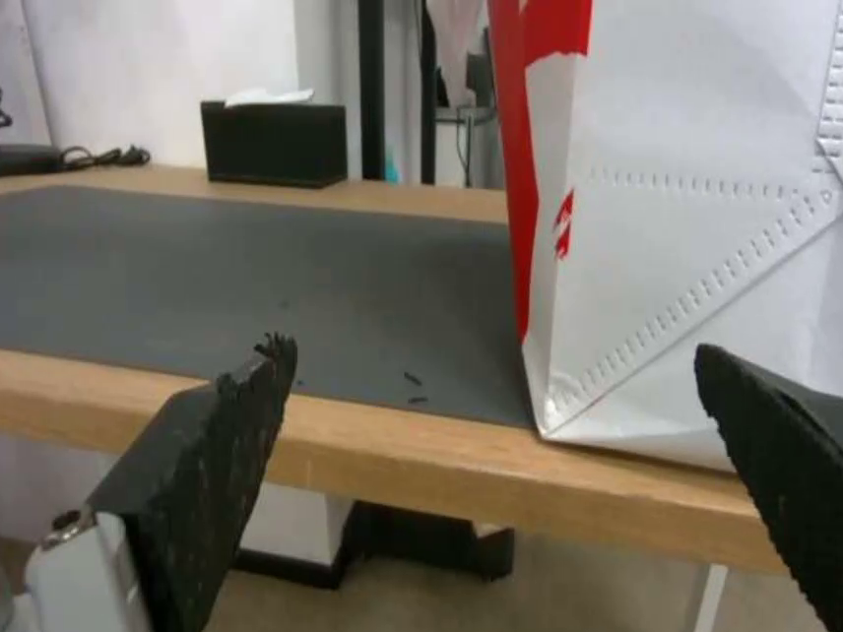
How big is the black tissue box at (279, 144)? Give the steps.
Physical span ~ 23.0 cm
Endpoints: (205, 143), (346, 146)
Span in the image = sqrt((346 - 205)**2 + (146 - 143)**2) = 141 px
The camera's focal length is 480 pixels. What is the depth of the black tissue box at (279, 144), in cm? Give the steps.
Distance from the camera = focal length * physical span / span in the image = 480 * 23.0 / 141 = 78.3 cm
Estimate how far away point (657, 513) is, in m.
0.238
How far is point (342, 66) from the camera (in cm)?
106.1
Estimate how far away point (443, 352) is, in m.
0.341
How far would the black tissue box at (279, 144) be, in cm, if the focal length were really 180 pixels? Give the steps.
Distance from the camera = focal length * physical span / span in the image = 180 * 23.0 / 141 = 29.4 cm
